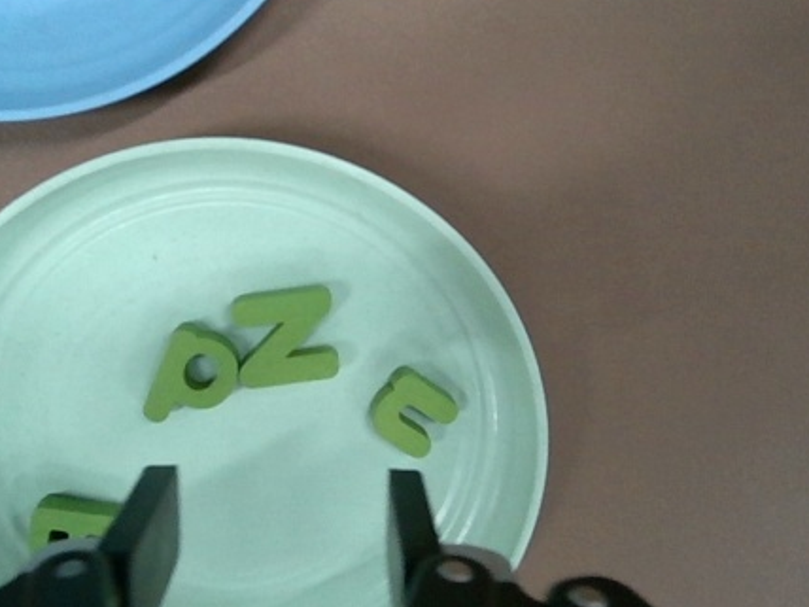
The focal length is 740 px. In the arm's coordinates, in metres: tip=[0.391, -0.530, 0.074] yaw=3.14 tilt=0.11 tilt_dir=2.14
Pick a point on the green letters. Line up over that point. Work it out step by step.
Green letters: pixel (265, 352)
Spot straight below the gripper: (281, 401)
Error right in the image ≈ -0.005 m
Error up in the image ≈ 0.019 m
Image right, in the arm's axes = (cos(yaw), sin(yaw)) = (cos(3.14), sin(3.14)) = (-1.000, 0.002)
Image up, in the arm's axes = (-sin(yaw), cos(yaw)) = (-0.002, -1.000)
Move = error right × image right + error up × image up = -0.005 × (-1.000, 0.002) + 0.019 × (-0.002, -1.000) = (0.005, -0.019) m
Goal = tip + move = (0.391, -0.530) + (0.005, -0.019) = (0.396, -0.549) m
Length of the move = √(0.005² + (-0.019)²) = 0.01965 m
Already lined up (within 0.02 m)? 0.01965 < 0.02, so yes
